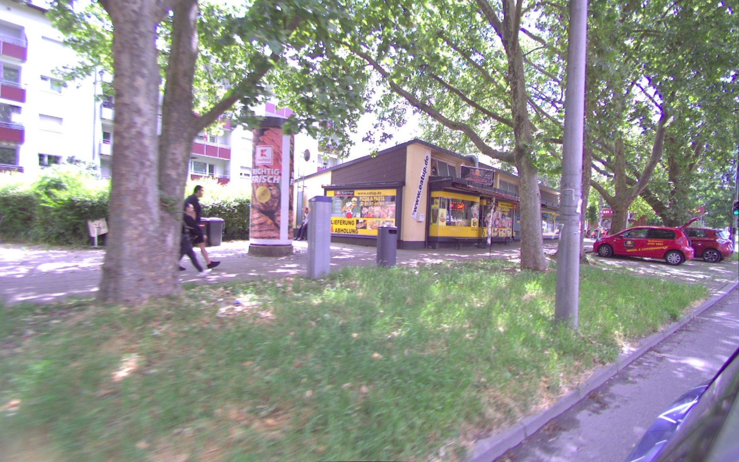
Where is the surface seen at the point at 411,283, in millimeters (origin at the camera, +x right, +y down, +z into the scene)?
(831, 965, 6735)

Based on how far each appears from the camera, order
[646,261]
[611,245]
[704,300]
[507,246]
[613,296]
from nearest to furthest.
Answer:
1. [613,296]
2. [704,300]
3. [646,261]
4. [611,245]
5. [507,246]

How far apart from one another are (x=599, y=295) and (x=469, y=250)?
864 centimetres

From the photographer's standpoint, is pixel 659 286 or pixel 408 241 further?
pixel 408 241

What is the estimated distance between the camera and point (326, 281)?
7.10 metres

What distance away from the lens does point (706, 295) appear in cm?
772

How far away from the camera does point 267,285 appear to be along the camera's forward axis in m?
6.31

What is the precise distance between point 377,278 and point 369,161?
420 inches

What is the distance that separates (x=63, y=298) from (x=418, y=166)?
12880mm

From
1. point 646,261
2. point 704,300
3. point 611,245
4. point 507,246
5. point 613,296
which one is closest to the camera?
point 613,296

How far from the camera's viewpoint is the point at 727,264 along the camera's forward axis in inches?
621

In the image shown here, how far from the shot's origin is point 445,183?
627 inches

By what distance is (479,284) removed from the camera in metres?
6.88

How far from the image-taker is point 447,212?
651 inches

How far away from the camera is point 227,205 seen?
16655 millimetres

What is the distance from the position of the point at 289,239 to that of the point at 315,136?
7.35m

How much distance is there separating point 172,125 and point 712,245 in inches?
891

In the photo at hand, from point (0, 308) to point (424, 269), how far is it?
21.8ft

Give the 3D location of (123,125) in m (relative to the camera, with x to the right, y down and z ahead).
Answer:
(-2.71, -1.10, 4.30)

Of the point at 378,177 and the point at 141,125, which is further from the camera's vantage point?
the point at 378,177

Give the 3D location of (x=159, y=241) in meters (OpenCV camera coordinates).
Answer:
(-2.43, 0.16, 4.53)

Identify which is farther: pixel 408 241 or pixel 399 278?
pixel 408 241

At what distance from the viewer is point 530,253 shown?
946cm
